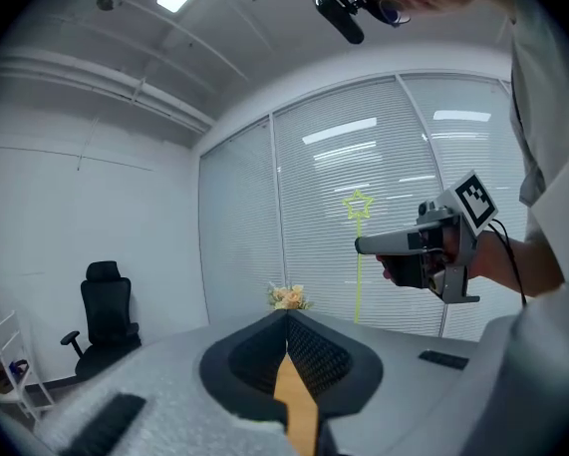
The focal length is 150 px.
### distance from camera to the star stick in metres? Reply in plain English.
About 0.88 m.

### Checking: how far is the spot at <367, 238> from the spot at <246, 200> in metres? Reply in plain English.
About 1.24 m apart.

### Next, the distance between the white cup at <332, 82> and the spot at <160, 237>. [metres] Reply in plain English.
This photo doesn't show any white cup.

